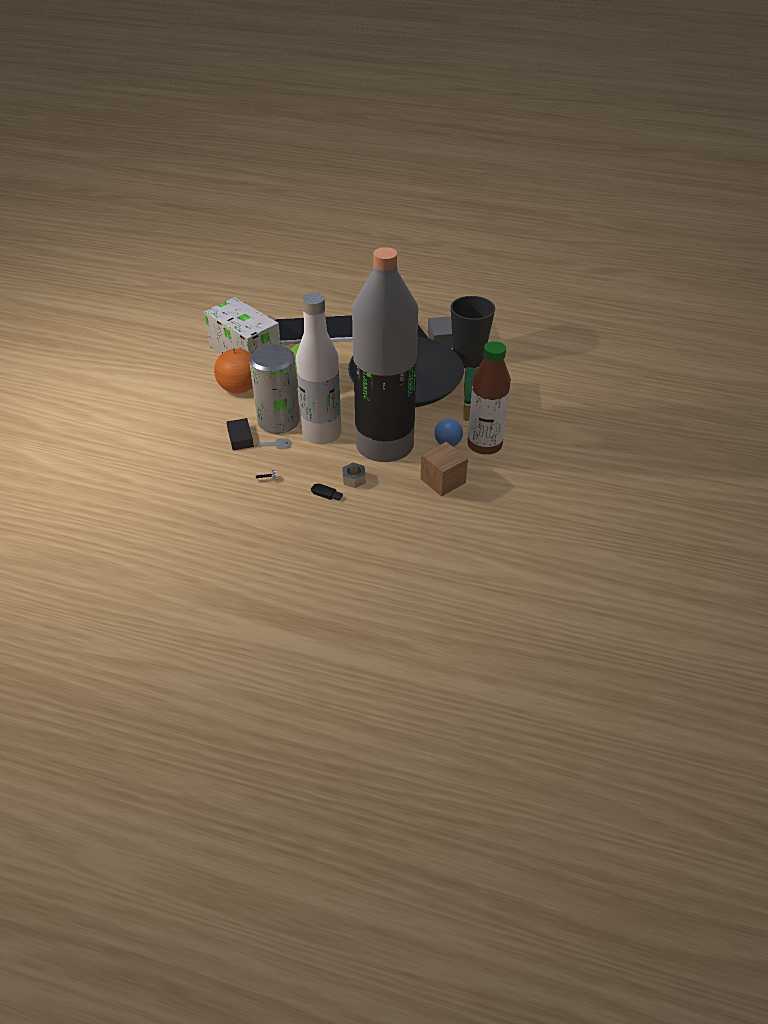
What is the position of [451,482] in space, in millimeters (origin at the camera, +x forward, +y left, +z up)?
(1211, -95, 42)

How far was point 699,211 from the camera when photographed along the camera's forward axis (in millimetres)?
1851

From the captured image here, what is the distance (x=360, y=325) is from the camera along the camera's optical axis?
1.120m

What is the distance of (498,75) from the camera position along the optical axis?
246.3 cm

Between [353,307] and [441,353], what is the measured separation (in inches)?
12.55

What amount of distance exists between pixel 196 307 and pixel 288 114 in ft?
3.126

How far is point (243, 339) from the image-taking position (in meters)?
1.384

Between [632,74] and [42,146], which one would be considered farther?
[632,74]

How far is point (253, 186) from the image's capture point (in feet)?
6.356

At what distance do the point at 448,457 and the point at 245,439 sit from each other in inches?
12.11

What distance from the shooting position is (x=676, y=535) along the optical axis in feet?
3.812

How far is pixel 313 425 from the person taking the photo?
1.273 metres

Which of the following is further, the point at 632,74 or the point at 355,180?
the point at 632,74

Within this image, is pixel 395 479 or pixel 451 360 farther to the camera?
pixel 451 360

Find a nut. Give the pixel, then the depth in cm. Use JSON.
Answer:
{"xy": [354, 471], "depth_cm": 124.3}

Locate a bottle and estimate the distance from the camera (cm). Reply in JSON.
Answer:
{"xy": [489, 401], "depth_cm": 121.1}

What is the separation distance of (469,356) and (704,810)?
79.8cm

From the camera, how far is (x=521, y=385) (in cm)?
140.3

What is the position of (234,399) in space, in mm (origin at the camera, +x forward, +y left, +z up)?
(1376, 239, 180)
